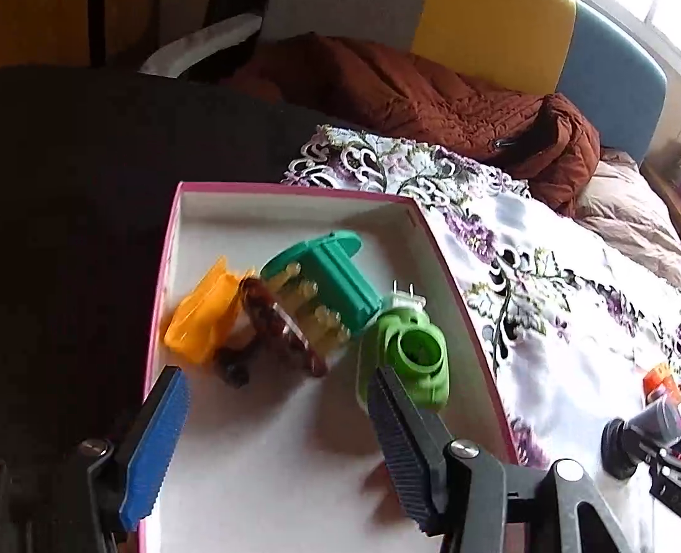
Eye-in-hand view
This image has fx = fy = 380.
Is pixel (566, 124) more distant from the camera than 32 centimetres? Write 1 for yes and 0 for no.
1
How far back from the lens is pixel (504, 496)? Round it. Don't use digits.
six centimetres
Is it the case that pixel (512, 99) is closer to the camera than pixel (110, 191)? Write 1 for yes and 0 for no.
0
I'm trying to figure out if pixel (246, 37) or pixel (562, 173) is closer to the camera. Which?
pixel (562, 173)
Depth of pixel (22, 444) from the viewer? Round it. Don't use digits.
fourteen centimetres
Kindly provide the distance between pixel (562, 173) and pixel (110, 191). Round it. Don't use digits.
seventy-two centimetres
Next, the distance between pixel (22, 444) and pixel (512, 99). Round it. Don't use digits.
ninety-one centimetres
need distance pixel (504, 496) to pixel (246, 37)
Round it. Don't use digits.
ninety-six centimetres
